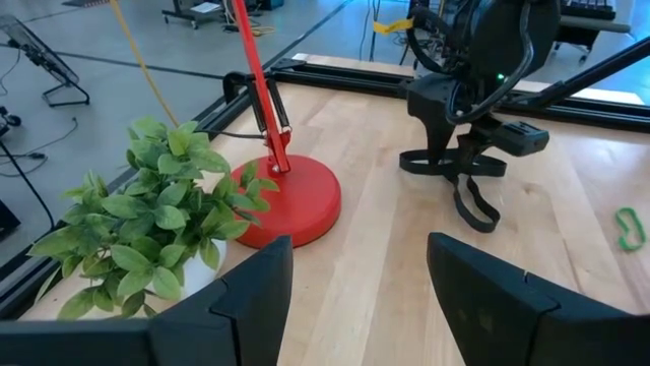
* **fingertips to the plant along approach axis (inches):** 3.7
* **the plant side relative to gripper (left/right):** left
